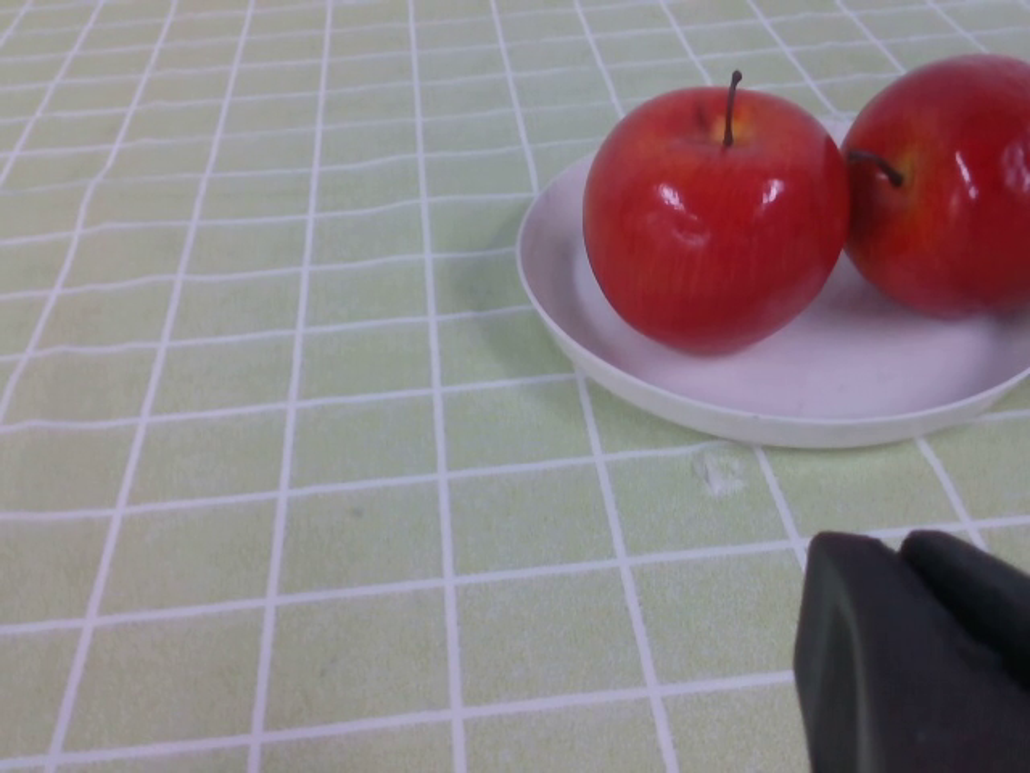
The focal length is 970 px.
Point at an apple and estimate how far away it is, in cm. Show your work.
Pixel: (716, 192)
Opposite edges: (645, 333), (778, 98)
Span in the image = sqrt((778 - 645)^2 + (333 - 98)^2) = 270 px
Real span: about 8.1 cm
Distance = focal length * real span / span in the image = 970 * 8.1 / 270 = 29.1 cm
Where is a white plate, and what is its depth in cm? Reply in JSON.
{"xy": [863, 371], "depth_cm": 31.1}
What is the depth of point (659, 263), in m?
0.28
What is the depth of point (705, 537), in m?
0.27
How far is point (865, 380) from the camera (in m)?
0.31
